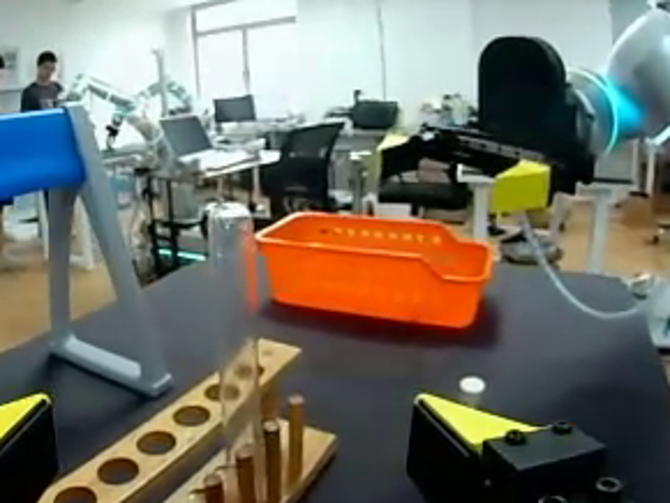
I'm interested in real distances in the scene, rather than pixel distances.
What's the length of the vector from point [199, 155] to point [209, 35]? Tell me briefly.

4.31 metres or so.

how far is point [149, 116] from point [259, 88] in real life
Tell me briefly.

Just about 3.19 metres.

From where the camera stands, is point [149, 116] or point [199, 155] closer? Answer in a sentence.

That would be point [199, 155].

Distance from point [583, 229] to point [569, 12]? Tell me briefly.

About 2.40 metres.

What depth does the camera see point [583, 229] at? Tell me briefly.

Depth: 3.76 metres.

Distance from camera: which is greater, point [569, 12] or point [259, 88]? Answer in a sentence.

The farther one is point [259, 88].

